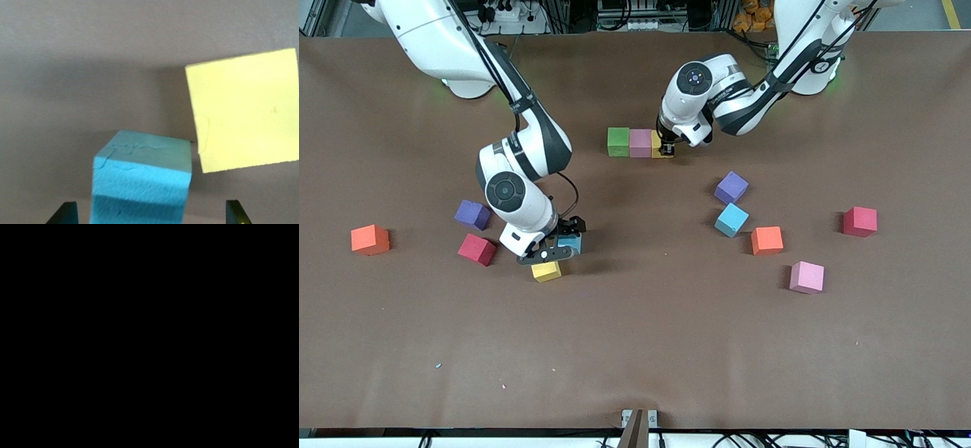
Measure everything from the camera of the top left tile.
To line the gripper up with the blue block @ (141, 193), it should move 0.6 cm left and 1.2 cm up.
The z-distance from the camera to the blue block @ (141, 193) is 15.2 cm.
